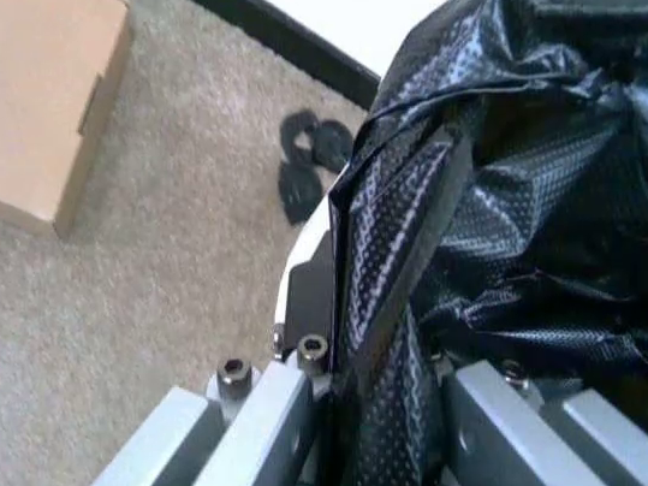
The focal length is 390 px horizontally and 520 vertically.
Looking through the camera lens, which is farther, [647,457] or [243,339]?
[243,339]

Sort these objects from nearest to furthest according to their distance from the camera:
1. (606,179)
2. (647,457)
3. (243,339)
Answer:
(647,457), (606,179), (243,339)

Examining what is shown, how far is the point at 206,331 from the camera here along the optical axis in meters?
0.425

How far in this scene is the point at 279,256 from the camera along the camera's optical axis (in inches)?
19.00

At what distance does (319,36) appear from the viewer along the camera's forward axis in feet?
1.627

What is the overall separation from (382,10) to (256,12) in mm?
157

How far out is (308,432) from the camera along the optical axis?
0.087 metres

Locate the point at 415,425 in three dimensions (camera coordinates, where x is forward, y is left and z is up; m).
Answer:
(0.080, -0.019, -0.028)

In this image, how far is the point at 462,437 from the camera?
8.2cm

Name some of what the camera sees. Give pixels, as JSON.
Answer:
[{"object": "garbage bag", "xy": [506, 205]}]

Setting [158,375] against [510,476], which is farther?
[158,375]

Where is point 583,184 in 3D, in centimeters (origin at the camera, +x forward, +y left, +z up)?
(10.5, -6.9, 1.2)

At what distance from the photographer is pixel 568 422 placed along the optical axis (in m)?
0.076

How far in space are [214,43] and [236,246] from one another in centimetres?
19.8

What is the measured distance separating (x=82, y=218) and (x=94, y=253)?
0.030 metres

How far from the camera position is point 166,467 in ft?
0.218

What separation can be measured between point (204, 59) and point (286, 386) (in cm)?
46.9

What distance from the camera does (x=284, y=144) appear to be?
515mm
